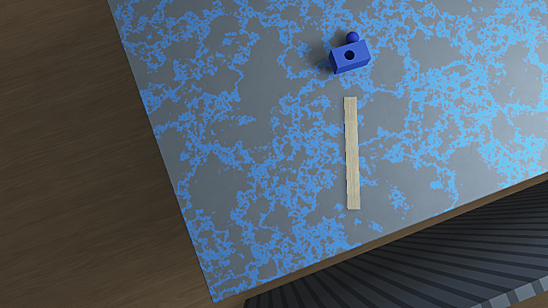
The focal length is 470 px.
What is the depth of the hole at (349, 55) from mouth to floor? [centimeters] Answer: 3.8 centimetres
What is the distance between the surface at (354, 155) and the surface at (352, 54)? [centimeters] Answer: 22.3 centimetres
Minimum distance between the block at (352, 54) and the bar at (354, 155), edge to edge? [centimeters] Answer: 5.5 centimetres
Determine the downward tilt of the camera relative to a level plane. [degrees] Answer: 81 deg
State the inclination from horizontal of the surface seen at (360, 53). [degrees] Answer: 0 deg
